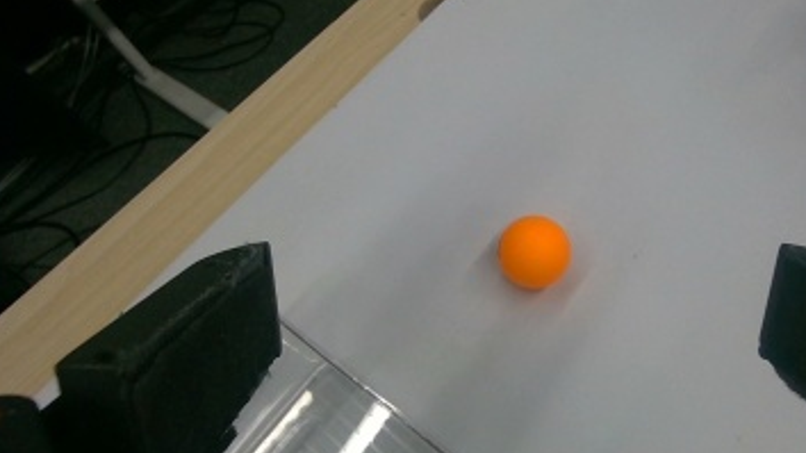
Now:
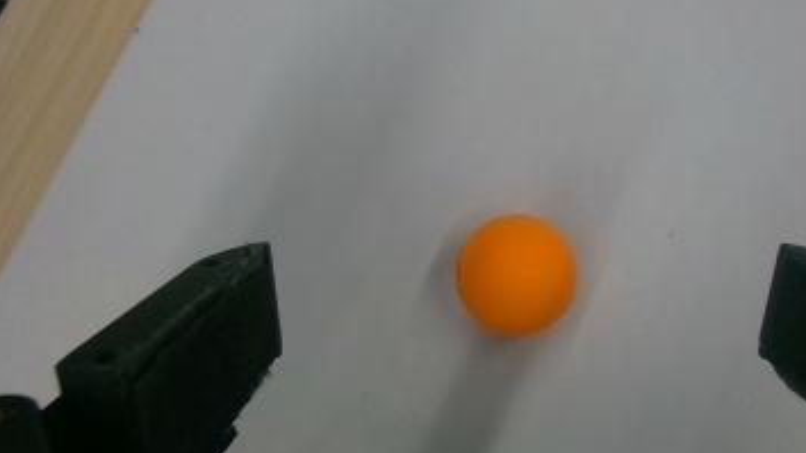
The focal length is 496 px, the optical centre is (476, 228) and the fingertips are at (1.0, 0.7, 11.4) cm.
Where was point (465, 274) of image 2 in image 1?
[499, 253]
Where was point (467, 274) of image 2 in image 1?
[500, 252]
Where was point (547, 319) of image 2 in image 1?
[546, 278]
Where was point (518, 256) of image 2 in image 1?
[532, 237]
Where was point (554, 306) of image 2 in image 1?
[551, 271]
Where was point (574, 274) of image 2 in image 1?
[567, 257]
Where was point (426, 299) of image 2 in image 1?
[473, 273]
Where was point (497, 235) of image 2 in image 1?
[520, 226]
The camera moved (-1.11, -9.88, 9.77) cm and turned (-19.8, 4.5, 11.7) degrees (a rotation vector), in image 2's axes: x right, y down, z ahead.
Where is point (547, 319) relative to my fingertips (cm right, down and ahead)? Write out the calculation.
In image 1: (546, 278)
Lens distortion: small
With the camera's turn undone = (546, 278) rotated by (19.8, -4.5, -11.7) degrees = (499, 94)
Parallax in y = 94 - 319 = -225 px
Pixels from centre = 94 - 228 = -134 px
Depth = (focal length * move down - pixels from centre * move ahead) / parallax = (496 * (-9.88) - (-134) * 9.77) / (-225) = (-4900.48 - (-1309.18)) / (-225) = -3591.3 / (-225) = 16.0 cm
Right of the camera = (x - centre x) * depth / focal length = (547 - 476) * 16.0 / 496 = 2.3 cm
Down from the camera = (y - centre y) * depth / focal length = (319 - 228) * 16.0 / 496 = 2.9 cm
Offset = (right, down, depth) - fingertips = (2.3, 2.9, 16.0) - (1.0, 0.7, 11.4) = (1.3, 2.2, 4.6) cm
Between the fingers? no
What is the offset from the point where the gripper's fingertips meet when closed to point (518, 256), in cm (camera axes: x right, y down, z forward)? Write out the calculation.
In image 1: (532, 237)
Lens distortion: small
With the camera's turn undone = (532, 237) rotated by (19.8, -4.5, -11.7) degrees = (477, 53)
Parallax in y = 53 - 256 = -203 px
Pixels from centre = 53 - 228 = -175 px
Depth = (focal length * move down - pixels from centre * move ahead) / parallax = (496 * (-9.88) - (-175) * 9.77) / (-203) = (-4900.48 - (-1709.75)) / (-203) = -3190.73 / (-203) = 15.7 cm
Right of the camera = (x - centre x) * depth / focal length = (518 - 476) * 15.7 / 496 = 1.3 cm
Down from the camera = (y - centre y) * depth / focal length = (256 - 228) * 15.7 / 496 = 0.9 cm
Offset = (right, down, depth) - fingertips = (1.3, 0.9, 15.7) - (1.0, 0.7, 11.4) = (0.3, 0.2, 4.3) cm
Between the fingers? no
